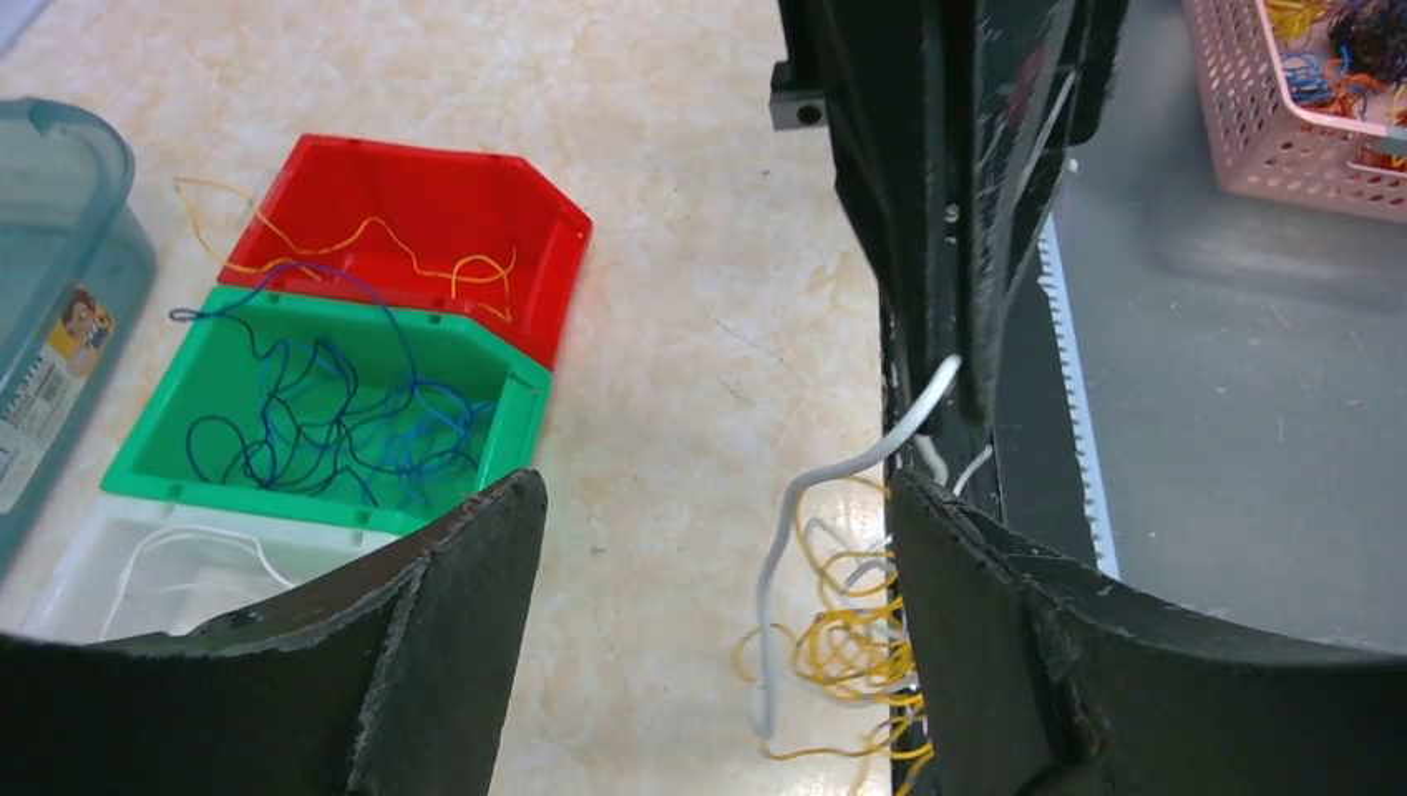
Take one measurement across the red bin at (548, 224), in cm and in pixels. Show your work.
Real size ≈ 18.5 cm
Opposite edges: (267, 193), (578, 274)
Size in the image = √((578 − 267)² + (274 − 193)²) = 321 px
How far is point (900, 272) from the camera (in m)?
0.128
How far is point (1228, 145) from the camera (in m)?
0.555
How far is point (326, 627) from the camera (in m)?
0.071
